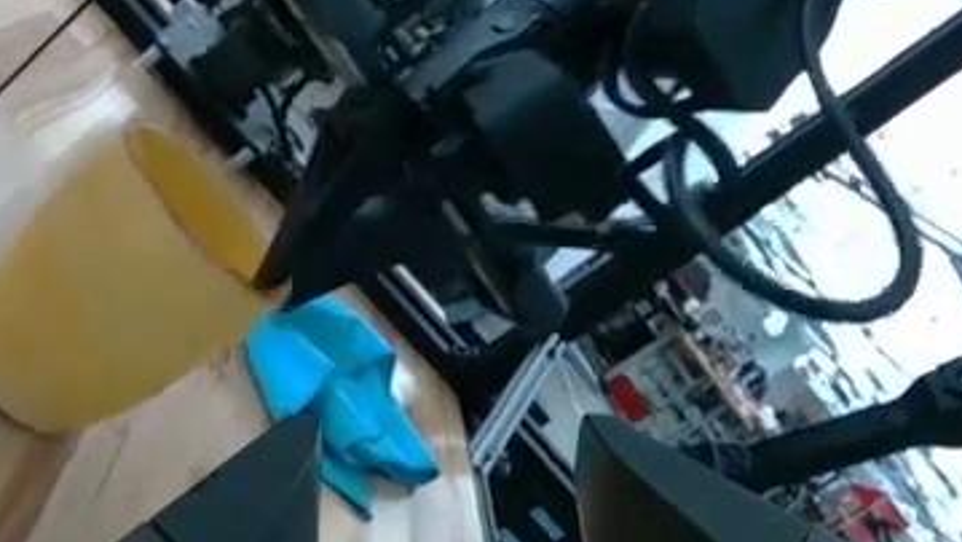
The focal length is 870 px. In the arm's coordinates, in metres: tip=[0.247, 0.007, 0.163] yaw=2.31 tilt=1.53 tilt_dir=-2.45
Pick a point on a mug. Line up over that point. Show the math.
Mug: at (100, 301)
Spot straight below the gripper: below the picture
Error right in the picture ≈ -0.028 m
Error up in the picture ≈ 0.170 m
Picture right, in the arm's axes = (cos(yaw), sin(yaw)) = (cos(2.31), sin(2.31)) = (-0.674, 0.739)
Picture up, in the arm's axes = (-sin(yaw), cos(yaw)) = (-0.739, -0.674)
Move = error right * picture right + error up * picture up = -0.028 * (-0.674, 0.739) + 0.170 * (-0.739, -0.674) = (-0.107, -0.135) m
Target = tip + move = (0.247, 0.007) + (-0.107, -0.135) = (0.140, -0.128) m
Length of the move = sqrt((-0.107)^2 + (-0.135)^2) = 0.172 m
Lined up before the move (within 0.02 m)? 0.172 >= 0.02, so no
